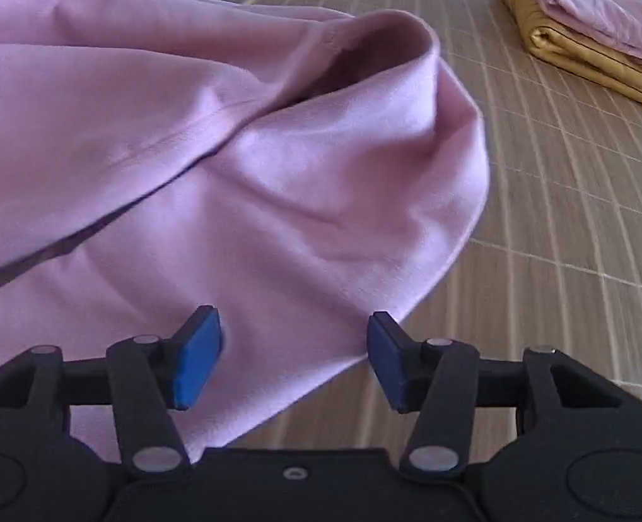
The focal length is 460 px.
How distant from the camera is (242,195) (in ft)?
0.513

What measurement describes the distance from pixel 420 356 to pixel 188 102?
116 mm

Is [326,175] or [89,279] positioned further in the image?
[326,175]

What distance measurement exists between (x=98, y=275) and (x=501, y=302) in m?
0.162

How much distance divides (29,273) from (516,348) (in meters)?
0.188

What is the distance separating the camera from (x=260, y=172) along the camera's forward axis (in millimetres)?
156

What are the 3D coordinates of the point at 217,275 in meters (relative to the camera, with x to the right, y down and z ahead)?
(-0.033, 0.005, 0.147)

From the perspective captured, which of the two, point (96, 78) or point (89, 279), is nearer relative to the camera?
point (89, 279)

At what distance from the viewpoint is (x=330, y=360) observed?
0.451 ft

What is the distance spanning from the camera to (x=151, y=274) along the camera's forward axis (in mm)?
145

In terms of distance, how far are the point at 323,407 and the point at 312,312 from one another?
0.030m

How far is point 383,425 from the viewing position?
15.0cm

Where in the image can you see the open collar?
(361, 50)

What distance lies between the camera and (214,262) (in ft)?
0.489

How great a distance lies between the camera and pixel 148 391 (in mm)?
75

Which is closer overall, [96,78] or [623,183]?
[96,78]

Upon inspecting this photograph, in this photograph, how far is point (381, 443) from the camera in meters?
0.147

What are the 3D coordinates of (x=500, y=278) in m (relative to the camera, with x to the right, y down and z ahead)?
(0.082, 0.009, 0.205)
